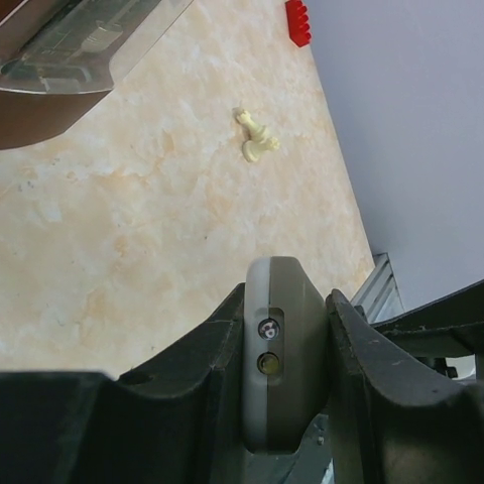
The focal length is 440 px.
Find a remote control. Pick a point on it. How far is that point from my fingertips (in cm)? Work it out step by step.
Where the fingertips would meet: at (288, 298), depth ≈ 14.9 cm
Remote control: at (285, 348), depth ≈ 10.4 cm
Ahead = object depth - fingertip depth = 10.4 - 14.9 = -4.5 cm
Right of the fingertips ≈ -0.1 cm
Down from the fingertips ≈ 0.6 cm
Distance = √(ahead² + right² + down²) = √((-4.5)² + (-0.1)² + 0.6²) = 4.5 cm
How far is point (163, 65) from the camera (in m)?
0.401
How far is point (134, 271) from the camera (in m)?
0.326
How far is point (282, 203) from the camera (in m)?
0.545
